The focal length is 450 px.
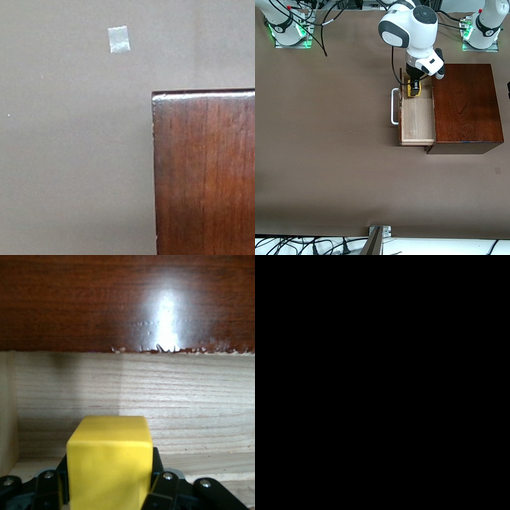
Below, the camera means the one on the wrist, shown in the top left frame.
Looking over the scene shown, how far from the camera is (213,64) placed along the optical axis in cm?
54.4

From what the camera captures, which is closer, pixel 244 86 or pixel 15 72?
pixel 244 86

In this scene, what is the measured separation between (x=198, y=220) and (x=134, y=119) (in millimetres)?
235

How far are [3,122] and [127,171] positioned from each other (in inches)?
6.59

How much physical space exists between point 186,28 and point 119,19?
8.2 centimetres

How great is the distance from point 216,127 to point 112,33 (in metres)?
0.263

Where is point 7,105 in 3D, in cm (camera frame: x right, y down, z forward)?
(-14.7, -2.6, 58.1)

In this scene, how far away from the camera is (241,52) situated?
1.768 ft

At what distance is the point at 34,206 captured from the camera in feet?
1.899

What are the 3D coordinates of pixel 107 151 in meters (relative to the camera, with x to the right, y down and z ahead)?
(-0.023, 0.031, 0.564)

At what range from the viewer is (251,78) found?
538 millimetres

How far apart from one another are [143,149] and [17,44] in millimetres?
202

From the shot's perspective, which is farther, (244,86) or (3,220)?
(3,220)

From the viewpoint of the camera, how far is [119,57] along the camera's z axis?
560 mm

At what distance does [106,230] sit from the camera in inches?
22.28

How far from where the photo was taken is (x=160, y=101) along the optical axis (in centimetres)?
34.5

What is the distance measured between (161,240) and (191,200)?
4.0cm

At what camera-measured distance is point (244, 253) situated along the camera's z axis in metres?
0.338

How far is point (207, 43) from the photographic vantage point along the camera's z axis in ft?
1.787

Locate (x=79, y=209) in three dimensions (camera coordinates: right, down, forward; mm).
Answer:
(-59, 103, 570)
